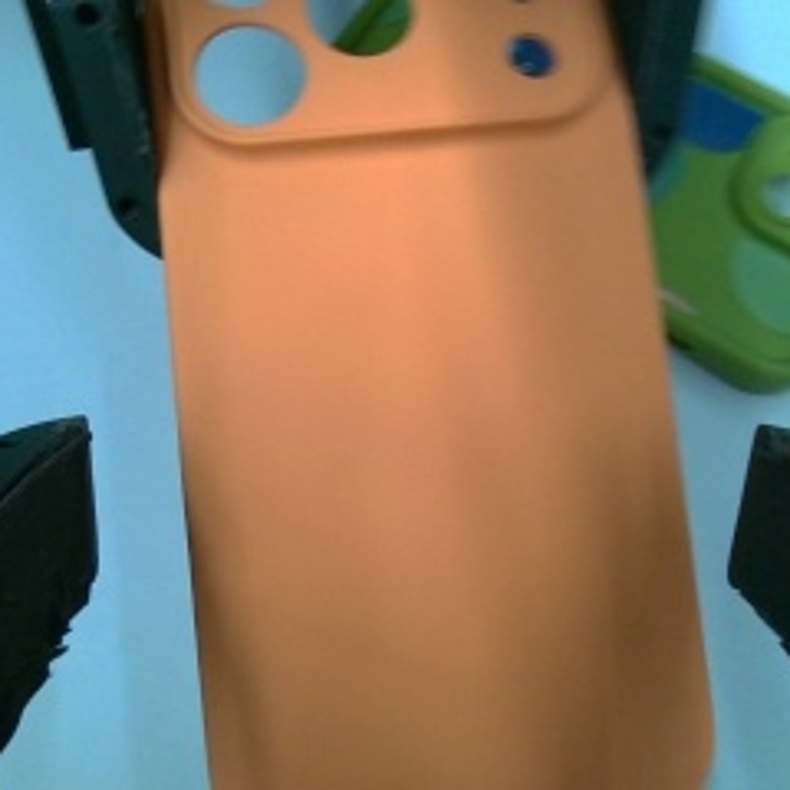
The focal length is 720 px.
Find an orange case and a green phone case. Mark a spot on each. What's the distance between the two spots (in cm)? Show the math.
Orange case: at (446, 590), depth ≈ 10.7 cm
Green phone case: at (781, 189), depth ≈ 19.1 cm
Offset across the image ≈ 13.3 cm
Depth offset = 19.1 - 10.7 = 8.4 cm
Distance = √(offset across the image² + depth offset²) = √(13.3² + 8.4²) = 15.7 cm
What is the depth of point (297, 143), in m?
0.117
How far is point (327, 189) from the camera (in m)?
0.116
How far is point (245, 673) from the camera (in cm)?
10.4
